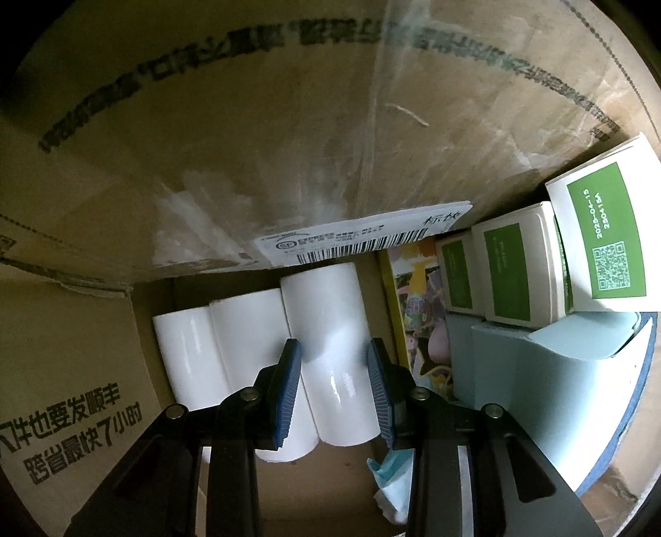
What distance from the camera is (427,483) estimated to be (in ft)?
0.16

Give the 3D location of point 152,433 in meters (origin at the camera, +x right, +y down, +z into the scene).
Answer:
(-0.063, 0.053, 0.059)

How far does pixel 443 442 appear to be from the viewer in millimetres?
64

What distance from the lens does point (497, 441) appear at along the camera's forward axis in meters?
0.06

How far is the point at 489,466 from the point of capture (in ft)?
0.18

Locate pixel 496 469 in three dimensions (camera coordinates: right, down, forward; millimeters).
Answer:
(52, 60, 50)

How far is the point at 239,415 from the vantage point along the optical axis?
0.248ft

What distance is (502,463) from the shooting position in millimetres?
52

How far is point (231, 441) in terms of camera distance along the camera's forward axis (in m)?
0.06

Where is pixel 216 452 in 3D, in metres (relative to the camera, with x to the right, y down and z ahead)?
(-0.035, 0.051, 0.057)

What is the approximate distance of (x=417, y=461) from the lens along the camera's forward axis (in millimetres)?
62

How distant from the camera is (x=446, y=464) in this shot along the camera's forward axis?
0.06 meters
